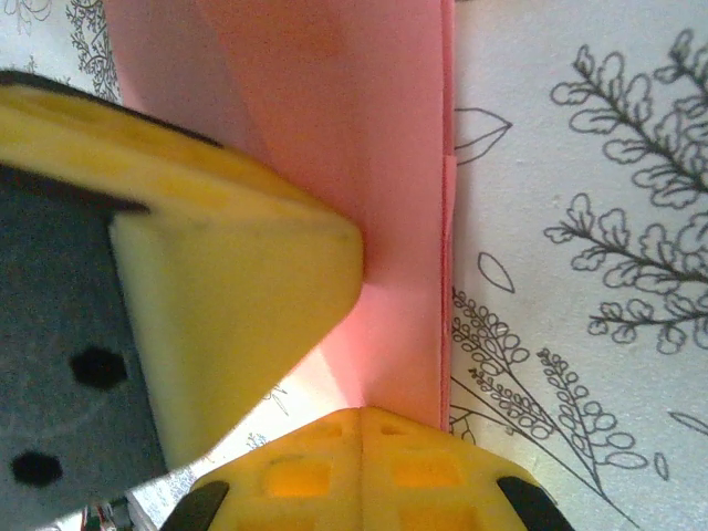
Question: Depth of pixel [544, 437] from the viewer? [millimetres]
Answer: 66 millimeters.

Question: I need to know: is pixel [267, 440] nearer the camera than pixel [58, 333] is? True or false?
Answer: False.

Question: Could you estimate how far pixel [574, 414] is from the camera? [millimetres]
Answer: 61 millimeters.

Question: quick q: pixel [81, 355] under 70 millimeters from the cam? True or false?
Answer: True.

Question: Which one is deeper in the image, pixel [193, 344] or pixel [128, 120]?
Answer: Pixel [128, 120].

